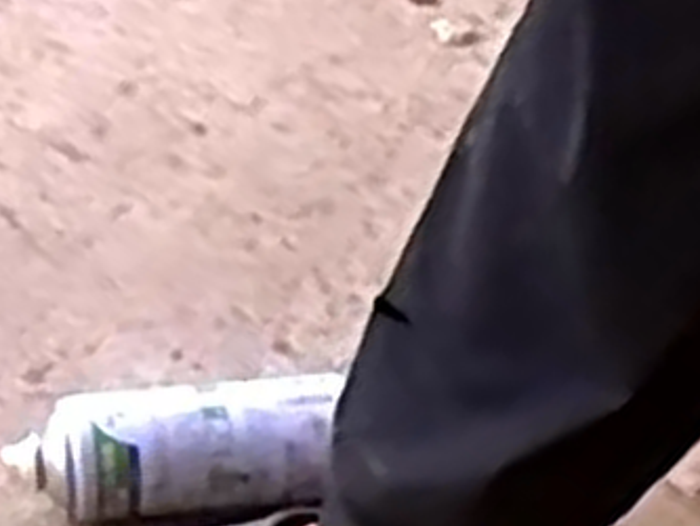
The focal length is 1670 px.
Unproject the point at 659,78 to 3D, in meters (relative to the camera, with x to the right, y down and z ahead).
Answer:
(0.102, -0.062, 0.589)

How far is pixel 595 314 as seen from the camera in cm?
64.2

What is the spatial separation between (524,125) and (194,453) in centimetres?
29.4

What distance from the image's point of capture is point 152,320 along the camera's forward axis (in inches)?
38.67

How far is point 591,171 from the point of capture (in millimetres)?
612

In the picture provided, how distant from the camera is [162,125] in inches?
44.03

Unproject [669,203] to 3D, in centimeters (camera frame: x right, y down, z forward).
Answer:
(11.1, -2.1, 61.8)

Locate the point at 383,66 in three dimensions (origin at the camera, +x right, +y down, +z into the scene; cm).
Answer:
(2.2, -13.7, 118.7)

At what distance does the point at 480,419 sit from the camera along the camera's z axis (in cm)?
69.2

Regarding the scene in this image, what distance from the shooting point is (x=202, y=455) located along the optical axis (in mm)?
846

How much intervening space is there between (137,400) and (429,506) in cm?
20.3

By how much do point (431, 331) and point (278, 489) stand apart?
0.194 m

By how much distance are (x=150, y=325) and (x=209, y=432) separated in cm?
14.6

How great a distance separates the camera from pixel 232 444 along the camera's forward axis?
854 millimetres

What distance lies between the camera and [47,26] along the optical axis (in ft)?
3.930

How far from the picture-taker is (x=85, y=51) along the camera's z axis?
1.177 metres
